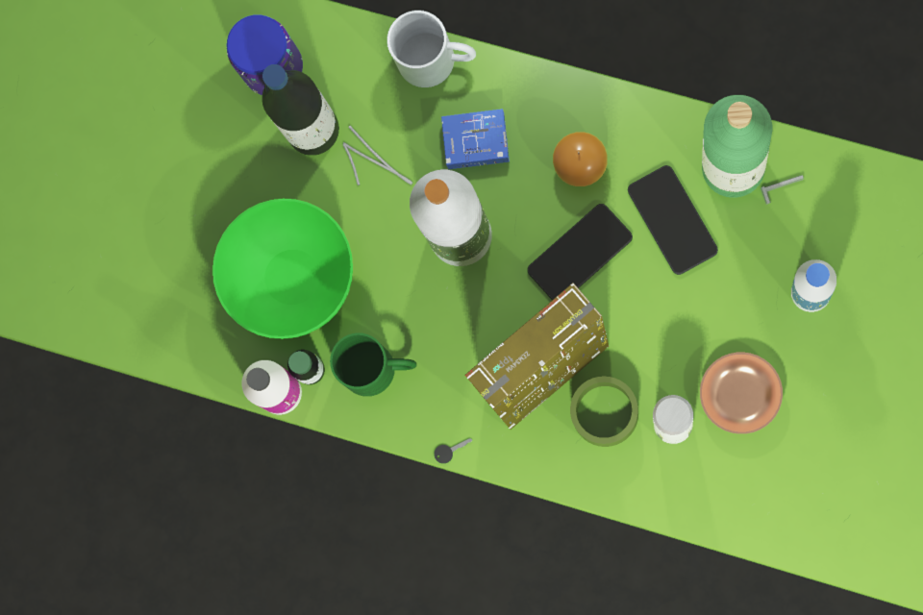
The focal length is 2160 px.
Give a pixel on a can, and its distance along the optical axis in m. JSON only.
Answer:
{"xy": [673, 419], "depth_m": 2.837}

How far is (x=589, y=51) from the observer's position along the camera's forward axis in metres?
3.872

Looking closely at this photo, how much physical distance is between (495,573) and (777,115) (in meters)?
0.944

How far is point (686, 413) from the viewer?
2837 mm

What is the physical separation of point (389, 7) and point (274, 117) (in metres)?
1.077

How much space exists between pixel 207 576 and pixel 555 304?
1310 millimetres

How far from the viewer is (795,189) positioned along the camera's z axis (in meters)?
3.002

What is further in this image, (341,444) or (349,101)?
(341,444)

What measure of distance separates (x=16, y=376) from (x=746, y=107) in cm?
169.1

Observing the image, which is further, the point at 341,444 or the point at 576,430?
the point at 341,444

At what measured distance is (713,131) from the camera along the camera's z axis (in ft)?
9.080

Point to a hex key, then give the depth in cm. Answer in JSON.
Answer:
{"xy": [778, 185], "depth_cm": 299.9}

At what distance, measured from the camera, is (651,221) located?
118.39 inches

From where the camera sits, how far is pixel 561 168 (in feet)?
9.781

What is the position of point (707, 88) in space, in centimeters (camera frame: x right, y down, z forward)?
(43.6, -38.8, 384.1)

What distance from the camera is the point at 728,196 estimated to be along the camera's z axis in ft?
9.861

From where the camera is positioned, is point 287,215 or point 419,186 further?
point 287,215

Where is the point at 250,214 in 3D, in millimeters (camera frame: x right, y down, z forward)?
(-293, -129, 3006)

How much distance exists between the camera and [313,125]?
2.939 meters
